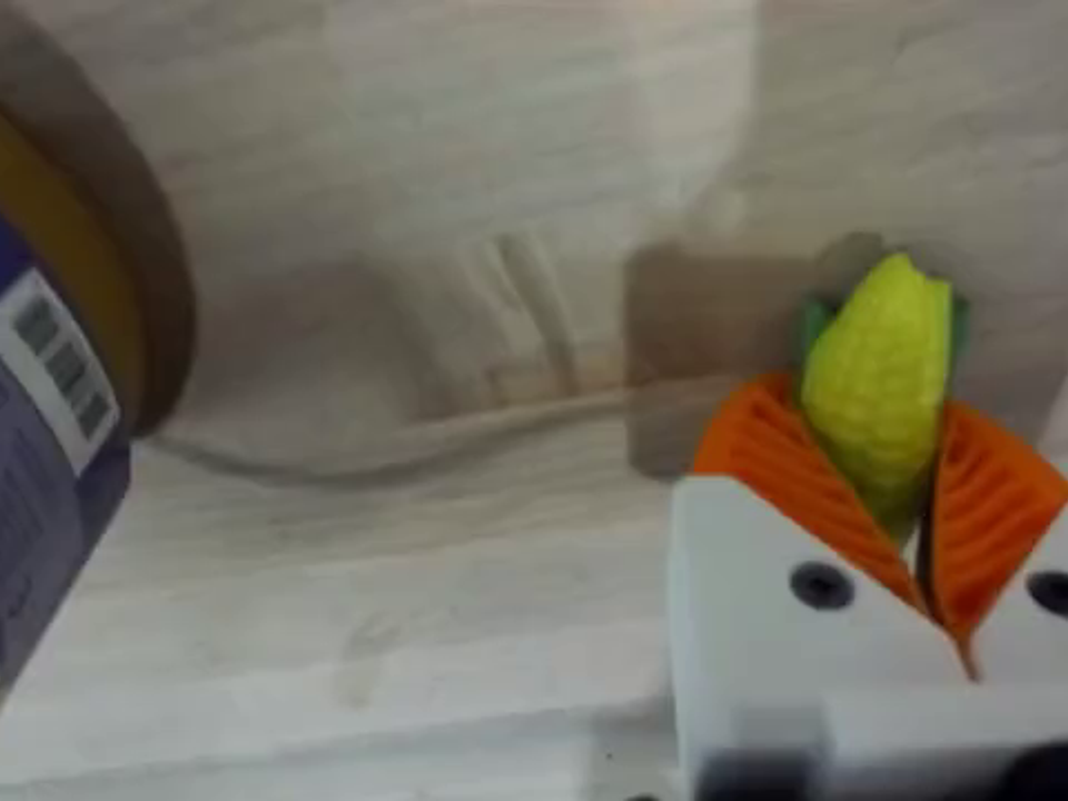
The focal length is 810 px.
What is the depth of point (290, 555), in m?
0.223
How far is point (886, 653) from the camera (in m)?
0.110
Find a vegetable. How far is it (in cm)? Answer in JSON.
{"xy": [882, 388], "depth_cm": 18.0}
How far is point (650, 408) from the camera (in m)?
0.201
